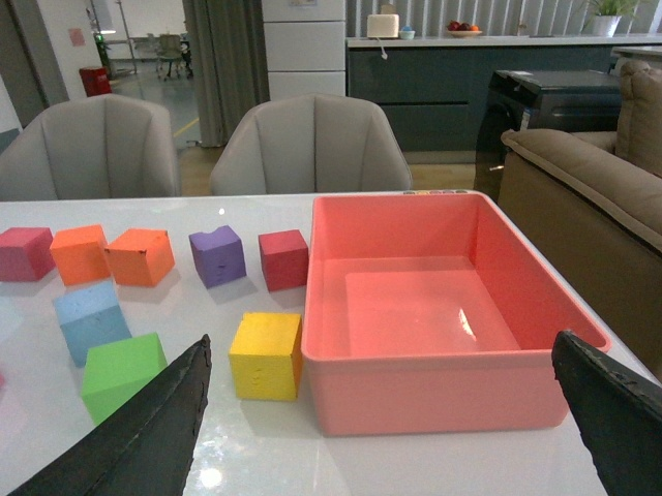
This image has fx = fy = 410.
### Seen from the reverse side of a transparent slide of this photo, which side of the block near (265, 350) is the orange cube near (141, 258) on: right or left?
right

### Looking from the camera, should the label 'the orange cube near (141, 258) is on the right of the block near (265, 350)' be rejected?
yes

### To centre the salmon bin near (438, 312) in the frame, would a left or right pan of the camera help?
right

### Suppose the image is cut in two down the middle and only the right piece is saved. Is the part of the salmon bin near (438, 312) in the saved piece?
yes

